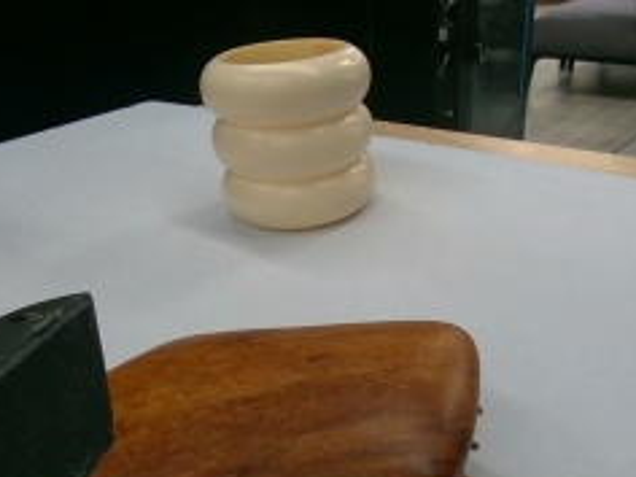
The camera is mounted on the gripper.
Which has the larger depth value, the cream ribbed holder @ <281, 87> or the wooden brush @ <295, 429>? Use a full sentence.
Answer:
Of the cream ribbed holder @ <281, 87> and the wooden brush @ <295, 429>, the more distant from the viewpoint is the cream ribbed holder.
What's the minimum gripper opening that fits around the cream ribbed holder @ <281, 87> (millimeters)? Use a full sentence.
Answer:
The cream ribbed holder @ <281, 87> measures 96 mm across.
